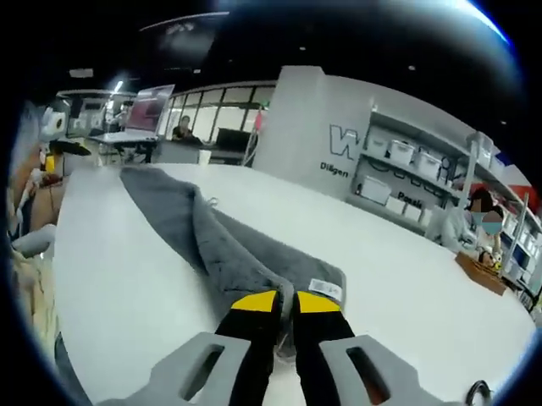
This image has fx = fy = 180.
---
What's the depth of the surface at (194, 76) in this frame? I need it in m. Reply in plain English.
Roughly 3.65 m.
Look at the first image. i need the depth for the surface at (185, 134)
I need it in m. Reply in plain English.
It's roughly 2.76 m from the lens.
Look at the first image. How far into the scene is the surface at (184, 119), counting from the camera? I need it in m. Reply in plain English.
It's about 2.78 m away.
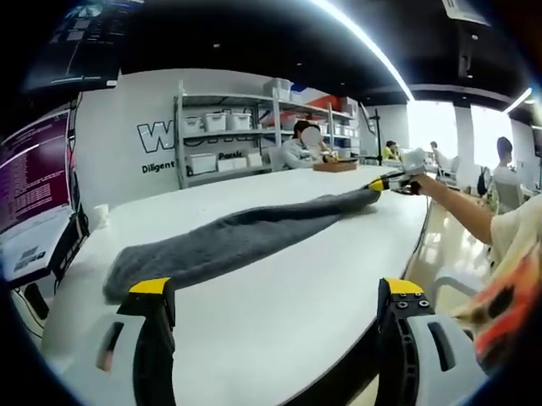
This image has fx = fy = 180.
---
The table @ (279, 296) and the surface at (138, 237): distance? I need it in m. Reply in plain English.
That's roughly 0.43 m.
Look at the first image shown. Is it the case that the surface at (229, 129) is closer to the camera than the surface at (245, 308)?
nope
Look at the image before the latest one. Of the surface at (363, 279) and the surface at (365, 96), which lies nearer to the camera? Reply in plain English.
Going with the surface at (363, 279).
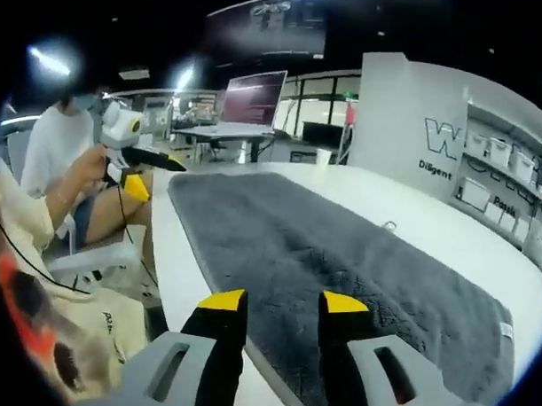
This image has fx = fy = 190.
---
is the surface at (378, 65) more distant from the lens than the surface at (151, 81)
nope
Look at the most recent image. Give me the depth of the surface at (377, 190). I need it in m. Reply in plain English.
0.62 m.
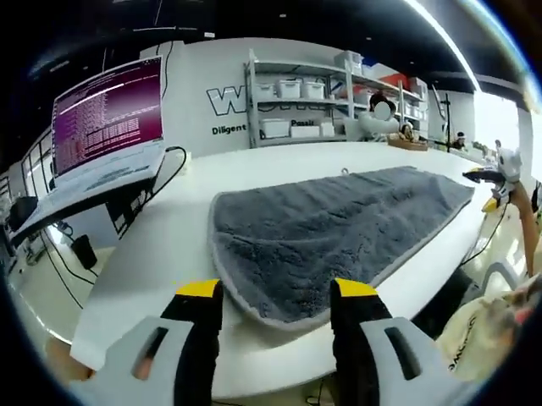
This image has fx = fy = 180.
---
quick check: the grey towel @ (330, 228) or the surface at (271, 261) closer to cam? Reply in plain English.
Going with the surface at (271, 261).
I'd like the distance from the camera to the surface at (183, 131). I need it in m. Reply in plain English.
The depth is 2.26 m.
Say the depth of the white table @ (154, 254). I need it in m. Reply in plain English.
0.21 m or so.
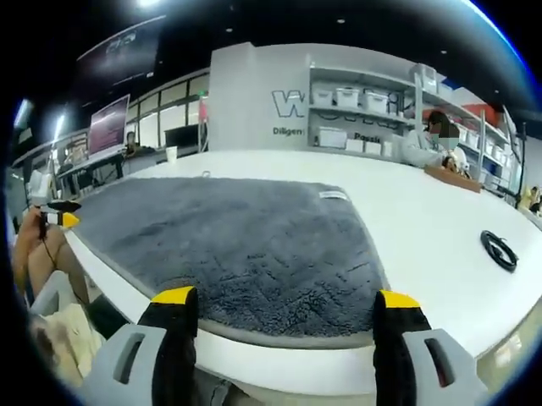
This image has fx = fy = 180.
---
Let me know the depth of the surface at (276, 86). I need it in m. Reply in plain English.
2.32 m, roughly.
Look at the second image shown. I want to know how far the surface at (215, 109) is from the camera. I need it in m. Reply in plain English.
2.55 m or so.
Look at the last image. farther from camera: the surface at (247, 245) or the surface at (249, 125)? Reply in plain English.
The surface at (249, 125), it's more distant.
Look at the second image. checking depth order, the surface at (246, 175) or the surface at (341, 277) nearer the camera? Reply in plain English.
The surface at (341, 277), I think.
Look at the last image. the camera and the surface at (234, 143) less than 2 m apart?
nope
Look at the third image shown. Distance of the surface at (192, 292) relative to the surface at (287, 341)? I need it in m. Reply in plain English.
0.10 m or so.
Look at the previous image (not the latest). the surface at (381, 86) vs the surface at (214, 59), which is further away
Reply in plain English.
The surface at (381, 86) sits farther back.
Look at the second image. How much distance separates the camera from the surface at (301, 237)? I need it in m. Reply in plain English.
Looks like 0.37 m.
